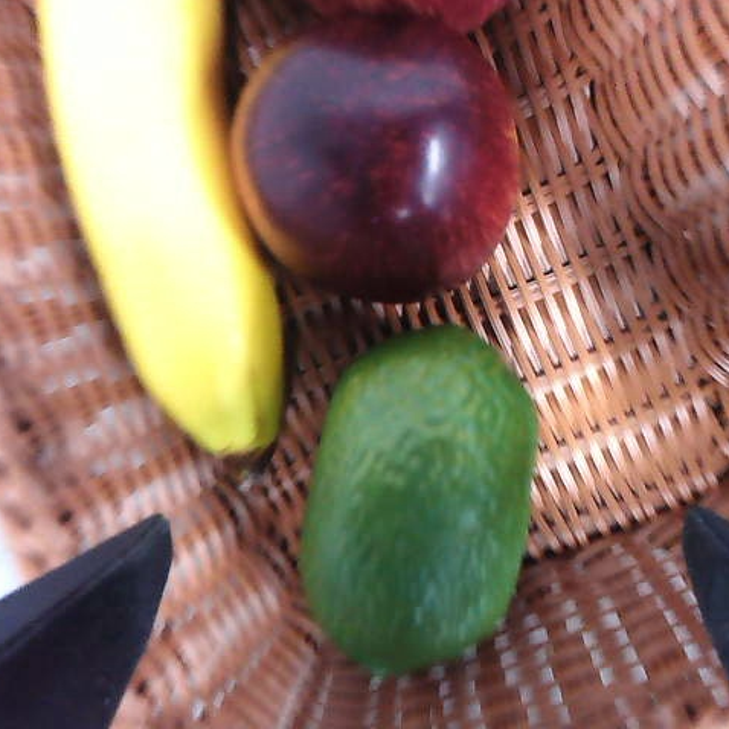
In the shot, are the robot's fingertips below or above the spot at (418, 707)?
Above.
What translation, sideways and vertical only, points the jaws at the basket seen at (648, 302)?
Right: 5.7 centimeters / up: 2.1 centimeters.
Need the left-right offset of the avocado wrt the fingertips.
Left: 0.3 centimeters.
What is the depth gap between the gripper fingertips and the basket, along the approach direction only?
7.5 centimeters.
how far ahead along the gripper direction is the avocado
1.7 centimeters.
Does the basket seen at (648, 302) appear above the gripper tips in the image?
Yes.
